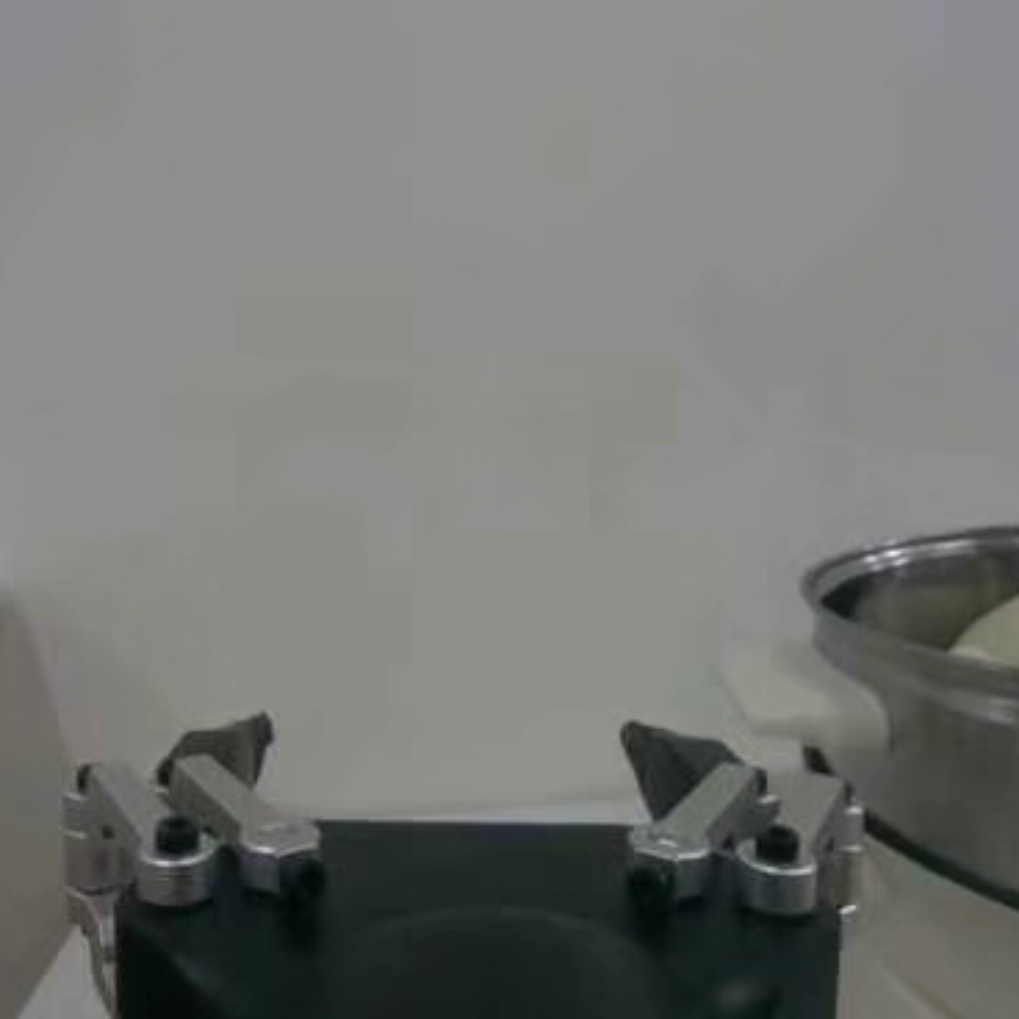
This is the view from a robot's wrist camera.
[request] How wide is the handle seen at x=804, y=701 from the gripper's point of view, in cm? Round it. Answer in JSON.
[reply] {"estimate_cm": 4}
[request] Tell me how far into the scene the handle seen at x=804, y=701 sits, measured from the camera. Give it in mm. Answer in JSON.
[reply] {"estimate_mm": 309}
